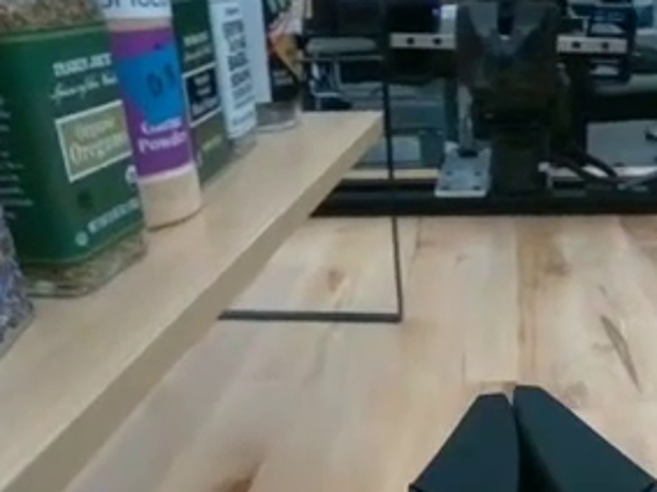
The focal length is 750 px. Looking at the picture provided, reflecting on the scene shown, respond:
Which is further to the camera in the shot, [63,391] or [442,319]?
[442,319]

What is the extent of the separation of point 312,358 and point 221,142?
0.578 ft

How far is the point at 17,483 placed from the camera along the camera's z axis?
0.14m

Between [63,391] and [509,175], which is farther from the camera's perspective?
[509,175]

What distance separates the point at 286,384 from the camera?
42.5 centimetres

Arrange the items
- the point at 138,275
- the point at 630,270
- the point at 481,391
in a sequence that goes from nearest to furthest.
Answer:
the point at 138,275
the point at 481,391
the point at 630,270

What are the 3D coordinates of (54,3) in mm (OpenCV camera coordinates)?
(-64, -57, 195)

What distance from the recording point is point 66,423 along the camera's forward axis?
15.1 cm

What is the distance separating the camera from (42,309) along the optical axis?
0.652 feet

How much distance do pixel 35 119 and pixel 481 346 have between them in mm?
309

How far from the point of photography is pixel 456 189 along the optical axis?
0.68m

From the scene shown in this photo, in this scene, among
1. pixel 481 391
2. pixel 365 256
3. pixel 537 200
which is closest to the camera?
pixel 481 391

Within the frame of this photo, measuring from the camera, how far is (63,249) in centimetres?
20.0

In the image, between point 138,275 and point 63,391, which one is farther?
point 138,275

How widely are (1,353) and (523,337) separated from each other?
0.33 metres

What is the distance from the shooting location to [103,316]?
0.19 m

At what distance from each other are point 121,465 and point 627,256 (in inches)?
14.82

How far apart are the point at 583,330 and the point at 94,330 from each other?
336 millimetres

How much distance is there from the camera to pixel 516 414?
0.09 m

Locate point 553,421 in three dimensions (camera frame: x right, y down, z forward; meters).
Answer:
(0.027, 0.021, 0.087)

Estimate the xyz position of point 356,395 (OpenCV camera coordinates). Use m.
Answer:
(0.016, 0.081, 0.407)

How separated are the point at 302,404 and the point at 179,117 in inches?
7.96

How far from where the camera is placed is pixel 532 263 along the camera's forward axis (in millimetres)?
543
